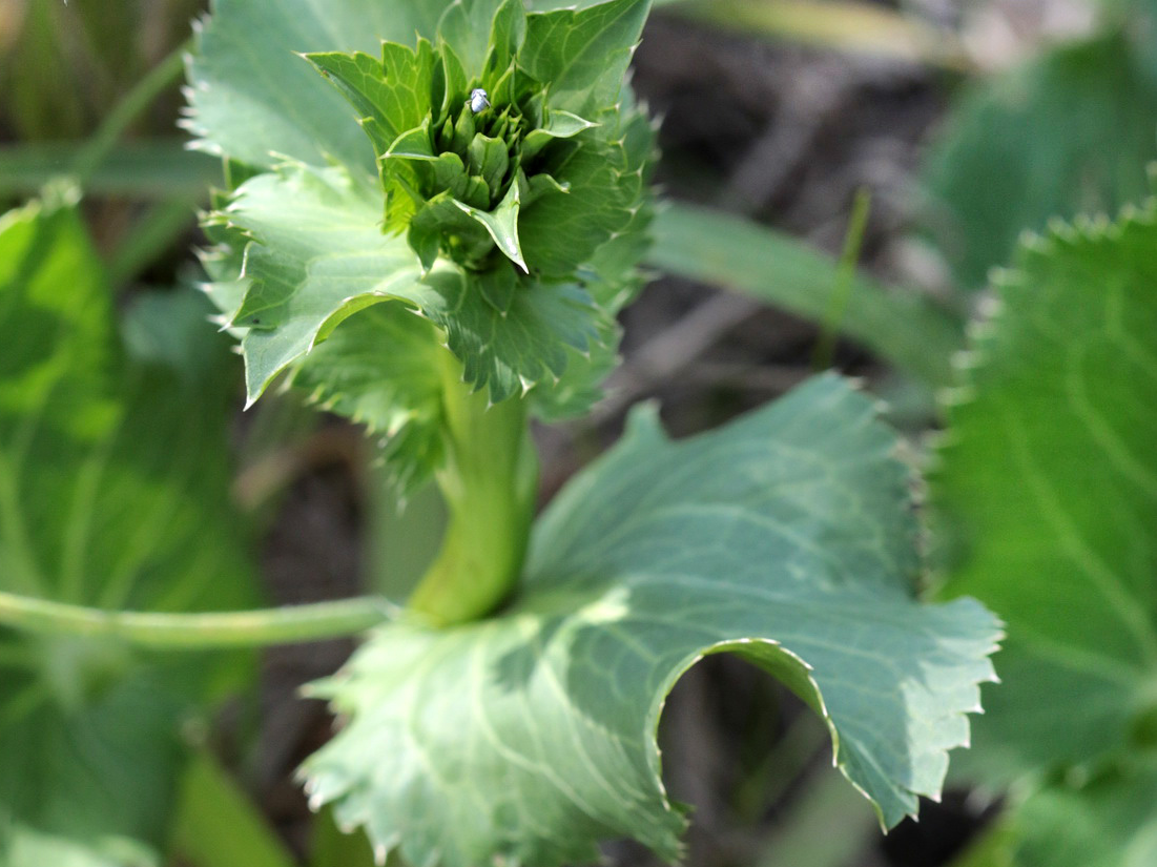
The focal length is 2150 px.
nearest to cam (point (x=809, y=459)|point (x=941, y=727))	Point (x=941, y=727).
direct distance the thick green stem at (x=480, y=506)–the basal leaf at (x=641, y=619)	22mm.
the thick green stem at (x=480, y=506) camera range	247mm.
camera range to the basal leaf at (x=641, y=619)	243mm.
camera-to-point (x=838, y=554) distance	251mm.
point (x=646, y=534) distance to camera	261mm.
